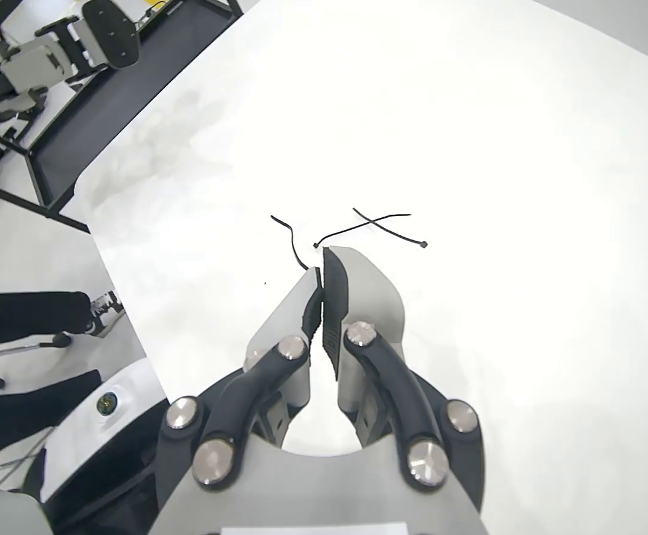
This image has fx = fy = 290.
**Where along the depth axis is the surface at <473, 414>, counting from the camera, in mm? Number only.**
69

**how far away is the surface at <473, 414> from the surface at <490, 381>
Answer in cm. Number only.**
18.9

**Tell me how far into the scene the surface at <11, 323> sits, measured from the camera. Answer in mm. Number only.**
713

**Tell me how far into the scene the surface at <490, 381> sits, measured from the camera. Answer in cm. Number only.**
22.3

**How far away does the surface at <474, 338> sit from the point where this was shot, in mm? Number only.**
234

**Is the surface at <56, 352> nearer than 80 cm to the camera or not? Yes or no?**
No

